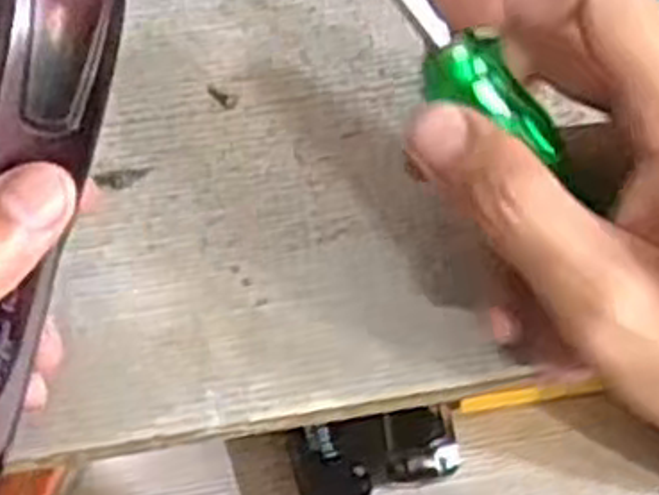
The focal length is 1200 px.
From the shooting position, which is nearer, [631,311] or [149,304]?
[631,311]

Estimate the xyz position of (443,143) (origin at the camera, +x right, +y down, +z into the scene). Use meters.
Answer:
(0.029, -0.026, 0.299)

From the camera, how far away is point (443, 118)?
0.299 m

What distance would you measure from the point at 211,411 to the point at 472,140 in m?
0.116

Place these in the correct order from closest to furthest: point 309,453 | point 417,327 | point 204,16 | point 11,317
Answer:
point 11,317
point 417,327
point 204,16
point 309,453

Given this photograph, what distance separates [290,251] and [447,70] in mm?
90

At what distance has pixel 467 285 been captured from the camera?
0.356 meters

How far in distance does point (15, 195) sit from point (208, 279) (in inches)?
3.36

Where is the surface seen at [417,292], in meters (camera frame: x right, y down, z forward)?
(0.026, 0.013, 0.360)

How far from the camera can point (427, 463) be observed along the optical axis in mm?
590

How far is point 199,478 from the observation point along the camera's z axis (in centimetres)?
62.4

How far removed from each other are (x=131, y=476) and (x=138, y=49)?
29.7 cm

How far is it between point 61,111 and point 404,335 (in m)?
0.116

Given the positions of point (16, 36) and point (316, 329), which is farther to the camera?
point (316, 329)

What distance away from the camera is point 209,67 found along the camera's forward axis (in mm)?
394

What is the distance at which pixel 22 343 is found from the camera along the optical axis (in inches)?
12.84

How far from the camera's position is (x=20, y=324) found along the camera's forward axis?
32.1cm

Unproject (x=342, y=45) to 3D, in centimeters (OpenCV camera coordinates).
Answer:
(0.4, -6.6, 39.3)

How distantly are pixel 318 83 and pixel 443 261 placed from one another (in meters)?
0.075

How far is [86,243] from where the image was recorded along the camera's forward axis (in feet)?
1.229

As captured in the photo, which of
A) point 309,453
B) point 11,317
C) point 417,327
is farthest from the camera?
point 309,453

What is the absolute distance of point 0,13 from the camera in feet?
0.976

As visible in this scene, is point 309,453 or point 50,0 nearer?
point 50,0
